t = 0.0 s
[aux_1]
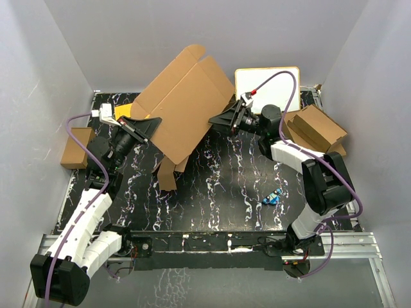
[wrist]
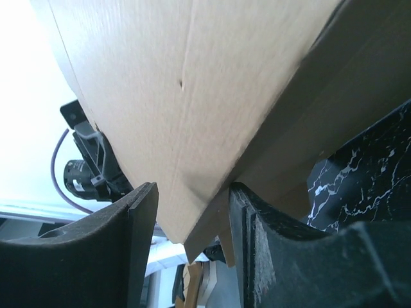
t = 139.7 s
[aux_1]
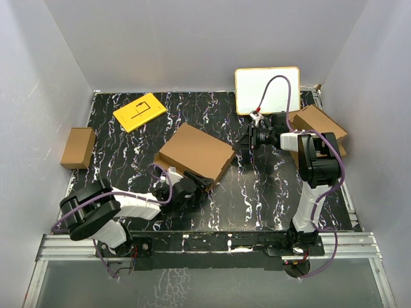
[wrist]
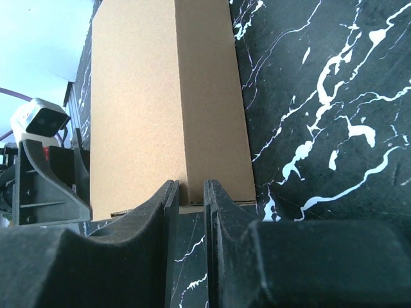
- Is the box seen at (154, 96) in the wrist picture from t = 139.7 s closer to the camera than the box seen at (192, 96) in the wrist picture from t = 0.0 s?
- no
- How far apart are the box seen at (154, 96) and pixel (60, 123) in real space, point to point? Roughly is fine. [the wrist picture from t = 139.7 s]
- 23cm
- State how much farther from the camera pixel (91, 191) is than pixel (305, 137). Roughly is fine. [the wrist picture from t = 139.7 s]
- 12cm
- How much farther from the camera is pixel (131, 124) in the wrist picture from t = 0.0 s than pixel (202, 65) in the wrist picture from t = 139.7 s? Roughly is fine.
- 3cm
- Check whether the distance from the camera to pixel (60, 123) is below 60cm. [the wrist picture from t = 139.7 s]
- yes
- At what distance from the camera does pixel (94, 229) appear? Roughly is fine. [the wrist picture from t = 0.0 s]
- 8cm
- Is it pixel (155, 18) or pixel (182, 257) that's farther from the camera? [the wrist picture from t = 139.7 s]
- pixel (182, 257)
